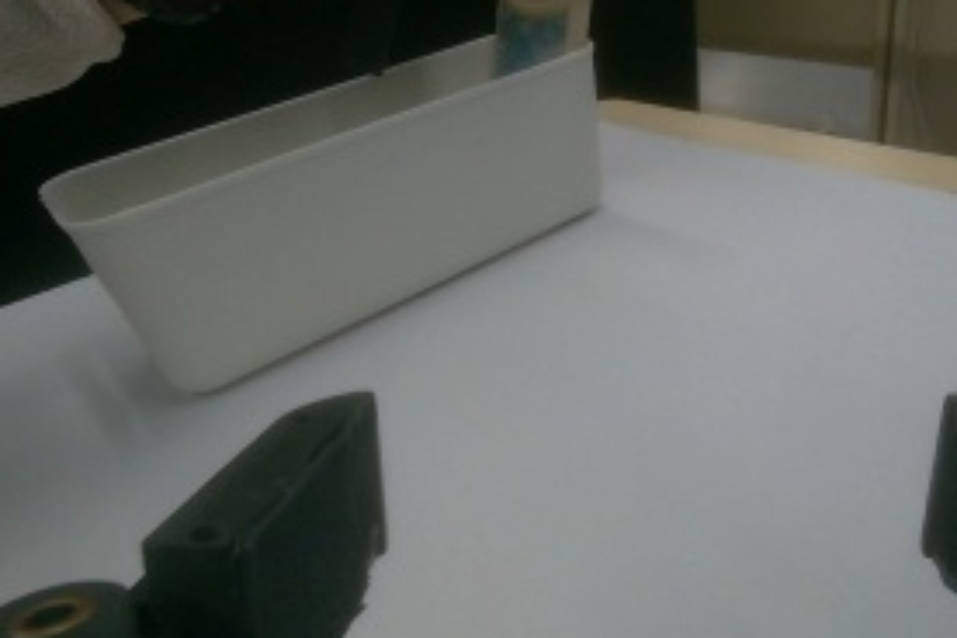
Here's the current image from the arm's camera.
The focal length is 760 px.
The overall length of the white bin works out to 10 inches.
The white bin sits 13 inches from the camera.
